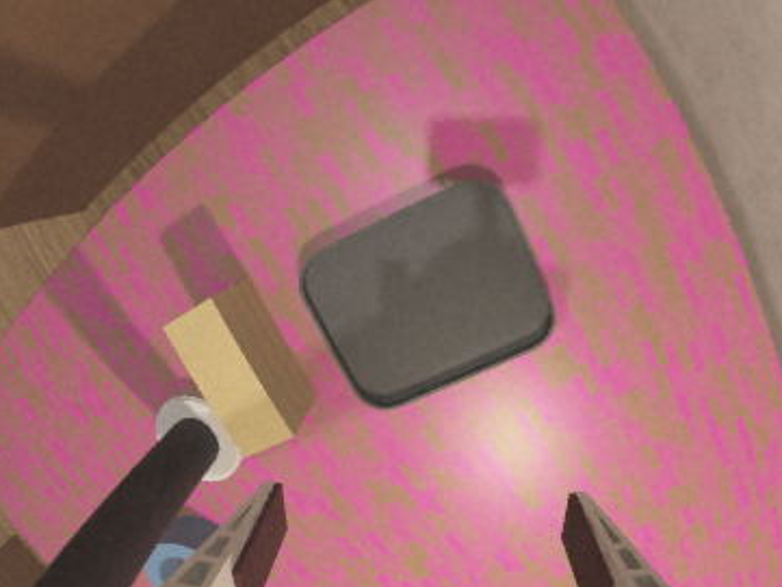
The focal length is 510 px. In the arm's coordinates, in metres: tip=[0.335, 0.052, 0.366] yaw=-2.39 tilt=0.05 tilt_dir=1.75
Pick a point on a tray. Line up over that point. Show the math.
Tray: at (429, 295)
Where the gripper would land: (441, 293)
Error right in the picture ≈ -0.008 m
Error up in the picture ≈ -0.002 m
Picture right, in the arm's axes = (cos(yaw), sin(yaw)) = (cos(-2.39), sin(-2.39)) = (-0.731, -0.683)
Picture up, in the arm's axes = (-sin(yaw), cos(yaw)) = (0.683, -0.731)
Move = error right × picture right + error up × picture up = -0.008 × (-0.731, -0.683) + (-0.002) × (0.683, -0.731) = (0.004, 0.007) m
Goal = tip + move = (0.335, 0.052) + (0.004, 0.007) = (0.339, 0.059) m
Length of the move = √(0.004² + 0.007²) = 0.008 m
Lined up already (within 0.02 m)? 0.008 < 0.02, so yes
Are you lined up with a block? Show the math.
Block: at (243, 367)
Where the gripper would land: (441, 293)
Error right in the picture ≈ -0.135 m
Error up in the picture ≈ -0.041 m
Picture right, in the arm's axes = (cos(yaw), sin(yaw)) = (cos(-2.39), sin(-2.39)) = (-0.731, -0.683)
Picture up, in the arm's axes = (-sin(yaw), cos(yaw)) = (0.683, -0.731)
Move = error right × picture right + error up × picture up = -0.135 × (-0.731, -0.683) + (-0.041) × (0.683, -0.731) = (0.071, 0.122) m
Goal = tip + move = (0.335, 0.052) + (0.071, 0.122) = (0.406, 0.174) m
Length of the move = √(0.071² + 0.122²) = 0.141 m
Lined up (within 0.02 m)? 0.141 ≥ 0.02, so no
